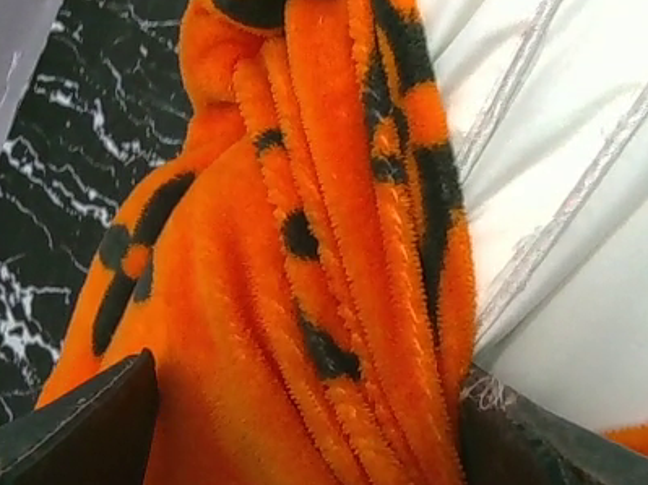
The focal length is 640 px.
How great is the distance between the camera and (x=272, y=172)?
0.485ft

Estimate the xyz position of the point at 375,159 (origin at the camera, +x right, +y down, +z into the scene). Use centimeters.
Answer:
(1.1, -1.8, 13.9)

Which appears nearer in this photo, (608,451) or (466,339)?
(608,451)

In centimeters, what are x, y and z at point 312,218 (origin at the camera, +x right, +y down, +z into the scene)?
(-0.3, -0.5, 13.9)

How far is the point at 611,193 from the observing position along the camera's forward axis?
0.412 feet

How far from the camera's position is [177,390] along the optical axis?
0.439 feet

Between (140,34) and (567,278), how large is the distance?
1.373 ft

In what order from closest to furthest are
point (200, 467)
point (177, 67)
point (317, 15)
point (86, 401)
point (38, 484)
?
point (38, 484) < point (86, 401) < point (200, 467) < point (317, 15) < point (177, 67)

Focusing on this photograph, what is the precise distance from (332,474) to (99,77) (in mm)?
436

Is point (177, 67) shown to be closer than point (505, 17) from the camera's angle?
No

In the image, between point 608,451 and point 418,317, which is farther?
point 418,317

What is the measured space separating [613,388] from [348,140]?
7.5 cm

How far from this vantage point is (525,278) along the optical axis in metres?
0.127

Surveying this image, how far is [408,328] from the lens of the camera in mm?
122

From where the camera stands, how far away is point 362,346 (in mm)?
126

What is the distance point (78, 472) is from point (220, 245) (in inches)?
2.37

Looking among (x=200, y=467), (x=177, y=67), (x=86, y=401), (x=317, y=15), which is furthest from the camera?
(x=177, y=67)

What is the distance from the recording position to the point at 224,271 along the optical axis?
0.137 metres

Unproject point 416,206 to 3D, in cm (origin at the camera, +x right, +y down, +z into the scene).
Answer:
(1.9, -0.7, 13.4)

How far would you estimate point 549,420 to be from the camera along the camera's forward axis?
0.331 feet

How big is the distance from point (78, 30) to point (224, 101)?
37.5cm

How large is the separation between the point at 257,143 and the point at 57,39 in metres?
0.414

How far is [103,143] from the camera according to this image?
48.2 cm
